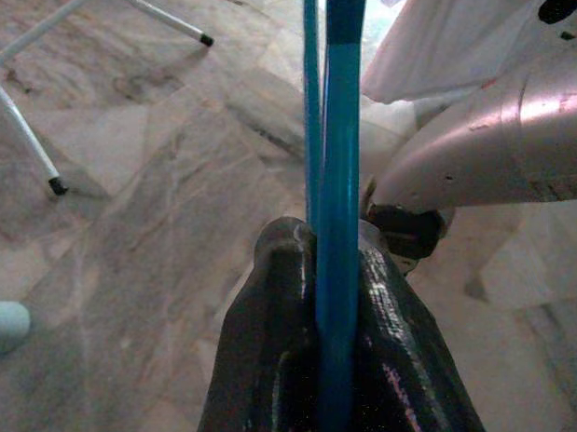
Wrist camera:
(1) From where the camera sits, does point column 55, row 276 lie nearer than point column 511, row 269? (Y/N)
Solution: Y
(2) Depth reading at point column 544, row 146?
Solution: around 209 mm
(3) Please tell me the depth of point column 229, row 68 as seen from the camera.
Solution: around 934 mm
